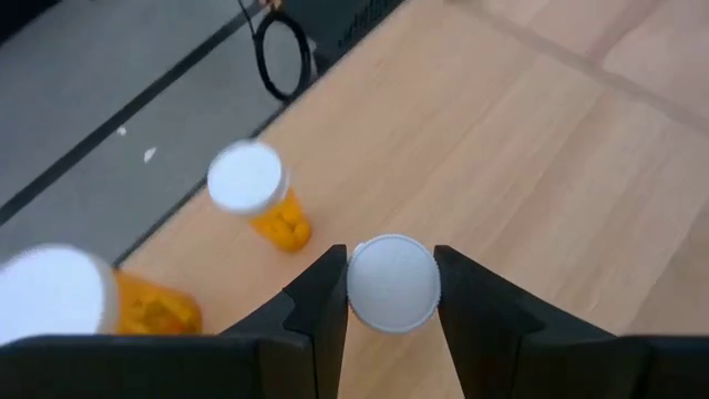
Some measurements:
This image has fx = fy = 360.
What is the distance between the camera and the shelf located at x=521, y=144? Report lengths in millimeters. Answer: 181 millimeters
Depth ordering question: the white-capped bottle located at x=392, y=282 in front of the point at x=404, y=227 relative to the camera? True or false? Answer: true
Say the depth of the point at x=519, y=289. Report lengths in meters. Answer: 0.076 meters
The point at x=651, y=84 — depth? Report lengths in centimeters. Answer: 24.1 centimeters
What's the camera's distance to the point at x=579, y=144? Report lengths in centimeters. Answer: 17.8 centimeters
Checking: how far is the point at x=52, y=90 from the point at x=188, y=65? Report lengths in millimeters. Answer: 581 millimeters
